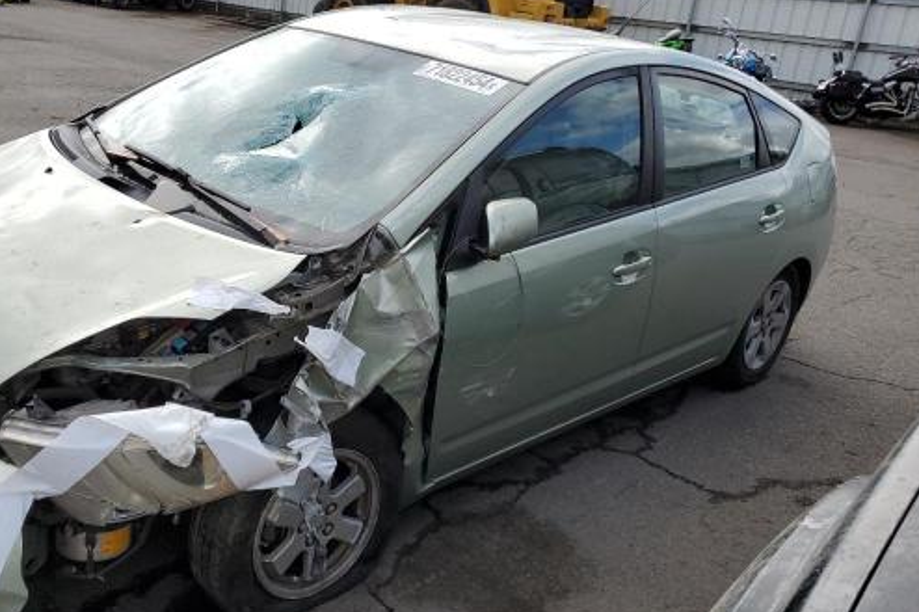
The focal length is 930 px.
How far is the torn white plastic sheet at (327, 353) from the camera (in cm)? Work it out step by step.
Edge pixels: (298, 338), (355, 385)
Actual size ~ 19.4 cm
Apparent size = sqrt((355 - 298)**2 + (385 - 338)**2) = 74 px
Depth = focal length * actual size / apparent size = 930 * 19.4 / 74 = 243.8 cm
